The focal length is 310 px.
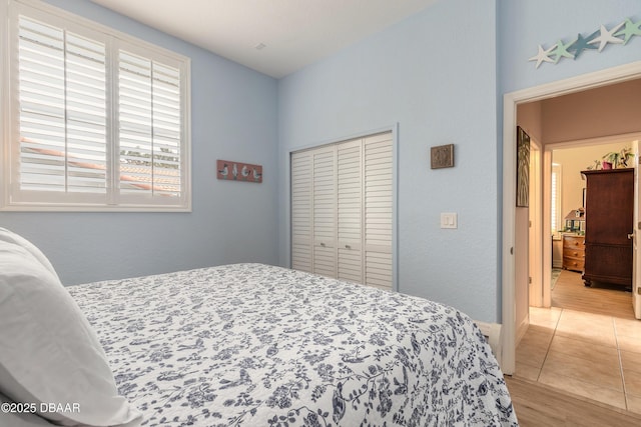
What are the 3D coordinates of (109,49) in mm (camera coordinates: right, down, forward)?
(-1651, -1286, 2426)

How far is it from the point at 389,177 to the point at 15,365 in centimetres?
257

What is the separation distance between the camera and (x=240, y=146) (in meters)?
3.32

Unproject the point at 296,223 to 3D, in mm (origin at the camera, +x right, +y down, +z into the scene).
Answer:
(-272, 116, 3574)

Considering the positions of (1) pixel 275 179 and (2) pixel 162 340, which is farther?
(1) pixel 275 179

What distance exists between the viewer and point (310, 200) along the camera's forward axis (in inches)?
134

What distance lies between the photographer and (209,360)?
0.85m

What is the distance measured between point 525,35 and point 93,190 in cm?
330

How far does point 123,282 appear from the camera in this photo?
5.79ft

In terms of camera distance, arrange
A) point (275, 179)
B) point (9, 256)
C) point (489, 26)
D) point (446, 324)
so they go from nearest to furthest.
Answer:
point (9, 256), point (446, 324), point (489, 26), point (275, 179)

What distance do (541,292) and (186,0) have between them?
15.1ft

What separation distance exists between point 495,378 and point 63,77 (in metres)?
3.20

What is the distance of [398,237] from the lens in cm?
264

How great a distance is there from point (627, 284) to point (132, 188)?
19.9 ft

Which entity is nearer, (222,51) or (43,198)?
(43,198)

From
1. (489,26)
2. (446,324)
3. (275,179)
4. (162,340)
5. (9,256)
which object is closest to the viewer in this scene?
(9,256)

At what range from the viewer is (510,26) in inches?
85.1

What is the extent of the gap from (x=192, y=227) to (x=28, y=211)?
1.14 metres

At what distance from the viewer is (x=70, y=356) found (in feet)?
1.85

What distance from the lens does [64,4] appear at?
7.31 feet

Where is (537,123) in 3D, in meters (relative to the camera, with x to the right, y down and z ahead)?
(2.34, -0.97, 3.34)

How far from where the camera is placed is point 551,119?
348 centimetres

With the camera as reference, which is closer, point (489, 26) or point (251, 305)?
point (251, 305)
